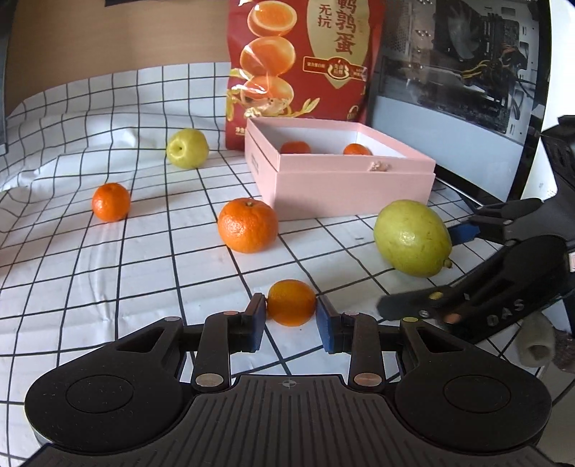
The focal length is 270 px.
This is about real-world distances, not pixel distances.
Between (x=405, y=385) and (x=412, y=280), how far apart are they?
161 millimetres

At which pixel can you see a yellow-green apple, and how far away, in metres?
(187, 148), 0.330 metres

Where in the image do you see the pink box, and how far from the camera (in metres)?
(344, 187), 0.257 metres

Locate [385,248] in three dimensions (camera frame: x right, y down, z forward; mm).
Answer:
(74, 9, 195)

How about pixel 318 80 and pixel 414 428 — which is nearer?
pixel 414 428

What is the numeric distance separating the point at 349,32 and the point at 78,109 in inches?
19.02

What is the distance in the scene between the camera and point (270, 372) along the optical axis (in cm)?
13.2

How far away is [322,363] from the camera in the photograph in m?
0.14

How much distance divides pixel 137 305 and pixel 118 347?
0.339 feet

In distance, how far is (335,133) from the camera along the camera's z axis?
419 mm

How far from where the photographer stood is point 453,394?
0.05 meters

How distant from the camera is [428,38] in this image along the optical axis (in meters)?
0.30

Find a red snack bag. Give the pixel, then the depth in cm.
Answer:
[302,68], 36.2 cm

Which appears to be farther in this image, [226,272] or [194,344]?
[226,272]

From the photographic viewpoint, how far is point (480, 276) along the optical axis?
0.12 metres

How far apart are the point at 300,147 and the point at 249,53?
17.8cm

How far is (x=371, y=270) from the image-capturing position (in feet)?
0.69

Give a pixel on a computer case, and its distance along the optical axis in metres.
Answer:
[459, 64], 0.296 metres

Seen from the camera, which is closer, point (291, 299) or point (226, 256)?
point (291, 299)

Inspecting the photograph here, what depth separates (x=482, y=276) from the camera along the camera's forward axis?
0.12m

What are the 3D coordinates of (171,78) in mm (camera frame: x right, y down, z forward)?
(-203, -275, 378)
